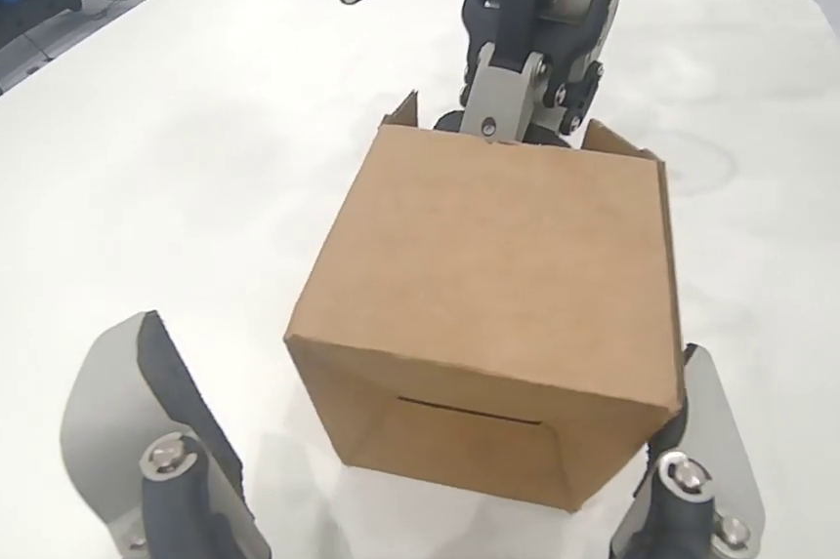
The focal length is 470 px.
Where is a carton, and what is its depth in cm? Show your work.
Location: (493, 310)
Edges: (317, 261), (681, 338)
Apparent size = √((681 - 317)² + (338 - 261)²) = 372 px
True size ≈ 8.1 cm
Depth = focal length × true size / apparent size = 470 × 8.1 / 372 = 10.2 cm
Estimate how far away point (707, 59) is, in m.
0.334
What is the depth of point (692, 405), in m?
0.096
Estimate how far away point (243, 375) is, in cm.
18.4
